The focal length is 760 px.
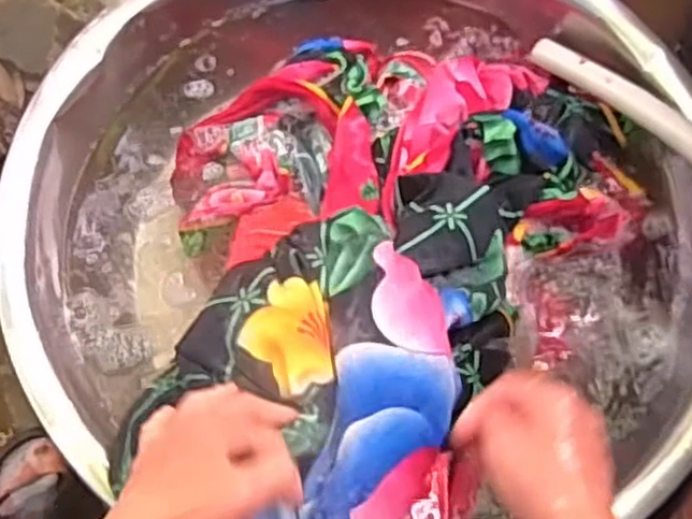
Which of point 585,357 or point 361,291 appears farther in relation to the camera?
point 585,357

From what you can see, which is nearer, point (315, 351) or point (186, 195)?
point (315, 351)

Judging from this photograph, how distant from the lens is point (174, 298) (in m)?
0.70

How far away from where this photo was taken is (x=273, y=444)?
443 millimetres

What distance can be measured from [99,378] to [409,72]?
0.43m

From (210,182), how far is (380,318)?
293mm

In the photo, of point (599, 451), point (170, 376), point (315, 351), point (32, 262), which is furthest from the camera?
point (32, 262)

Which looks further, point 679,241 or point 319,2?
point 319,2

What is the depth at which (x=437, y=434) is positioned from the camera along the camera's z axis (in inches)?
19.93

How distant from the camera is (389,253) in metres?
0.57

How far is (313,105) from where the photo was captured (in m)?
0.76

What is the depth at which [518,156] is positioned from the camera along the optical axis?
0.73 m

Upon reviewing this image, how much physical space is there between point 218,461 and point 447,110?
1.449 ft

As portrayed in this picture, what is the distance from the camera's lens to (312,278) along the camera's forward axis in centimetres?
55.7

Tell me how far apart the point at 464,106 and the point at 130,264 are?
354 millimetres

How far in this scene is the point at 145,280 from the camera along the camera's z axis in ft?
2.31

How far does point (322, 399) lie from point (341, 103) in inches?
14.03

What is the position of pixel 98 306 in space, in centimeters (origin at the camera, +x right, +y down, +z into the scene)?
(-23.1, 4.4, 69.5)

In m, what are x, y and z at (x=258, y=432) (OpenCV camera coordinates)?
(-0.052, 0.103, 0.450)

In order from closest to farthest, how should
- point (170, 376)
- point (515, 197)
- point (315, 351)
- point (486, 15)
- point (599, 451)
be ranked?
point (599, 451) → point (315, 351) → point (170, 376) → point (515, 197) → point (486, 15)

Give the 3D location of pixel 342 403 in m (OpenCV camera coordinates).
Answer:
(-0.003, 0.095, 0.504)

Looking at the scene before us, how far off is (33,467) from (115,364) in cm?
14.2

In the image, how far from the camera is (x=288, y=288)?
1.778 feet
